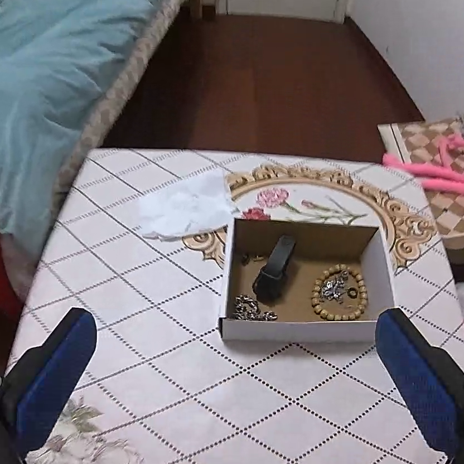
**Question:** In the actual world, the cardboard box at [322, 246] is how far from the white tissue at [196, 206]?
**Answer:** 17.6 centimeters

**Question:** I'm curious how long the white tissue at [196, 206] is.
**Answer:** 13.0 centimeters

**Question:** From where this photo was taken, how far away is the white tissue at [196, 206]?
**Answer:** 46.3 centimeters

